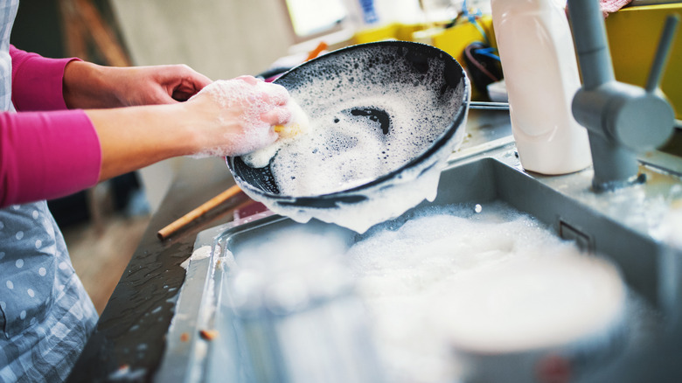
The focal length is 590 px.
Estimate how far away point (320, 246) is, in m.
0.69
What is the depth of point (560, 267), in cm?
55.7
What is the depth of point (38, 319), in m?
0.71
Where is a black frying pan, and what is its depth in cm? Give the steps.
Location: (366, 81)
Opposite edges: (237, 183), (455, 60)
Span in pixels = √((455 - 237)² + (183 - 60)²) = 250 px
Real span ≈ 27.0 cm
Distance from the camera = focal length · real span / span in pixels = 590 · 27.0 / 250 = 63.7 cm
